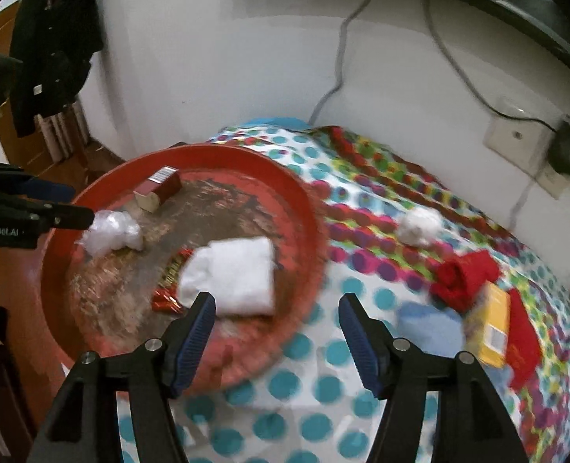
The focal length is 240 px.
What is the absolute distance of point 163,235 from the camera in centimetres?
25.1

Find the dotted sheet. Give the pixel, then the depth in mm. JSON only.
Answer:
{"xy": [316, 423], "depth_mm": 137}

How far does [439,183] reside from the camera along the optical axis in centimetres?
33.2

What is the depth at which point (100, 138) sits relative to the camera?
151.3 centimetres

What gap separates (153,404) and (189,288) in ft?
0.480

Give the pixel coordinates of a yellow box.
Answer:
[488, 328]

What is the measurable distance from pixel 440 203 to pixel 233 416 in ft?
1.269

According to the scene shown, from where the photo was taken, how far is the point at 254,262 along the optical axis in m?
0.186

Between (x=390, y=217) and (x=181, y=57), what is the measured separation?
0.664 m

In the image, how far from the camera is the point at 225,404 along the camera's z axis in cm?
14.3

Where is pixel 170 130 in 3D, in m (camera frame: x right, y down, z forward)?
(-0.410, -0.366, 0.747)

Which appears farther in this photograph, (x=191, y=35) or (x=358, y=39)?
(x=191, y=35)

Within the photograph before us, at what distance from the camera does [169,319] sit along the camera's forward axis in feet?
0.609

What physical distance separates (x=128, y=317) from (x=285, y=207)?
8.39 inches

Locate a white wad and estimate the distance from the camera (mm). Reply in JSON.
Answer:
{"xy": [420, 225], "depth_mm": 236}

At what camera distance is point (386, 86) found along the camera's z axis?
303mm

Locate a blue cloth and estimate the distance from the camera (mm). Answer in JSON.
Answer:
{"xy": [428, 328], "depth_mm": 155}

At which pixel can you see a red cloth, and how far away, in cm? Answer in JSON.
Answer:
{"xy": [463, 278], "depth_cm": 17.5}

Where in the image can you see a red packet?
[521, 345]

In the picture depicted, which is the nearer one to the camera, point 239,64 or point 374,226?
point 374,226

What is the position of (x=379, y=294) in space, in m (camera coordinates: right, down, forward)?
(0.093, 0.061, 0.218)

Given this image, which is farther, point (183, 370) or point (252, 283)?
point (252, 283)

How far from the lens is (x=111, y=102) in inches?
38.03
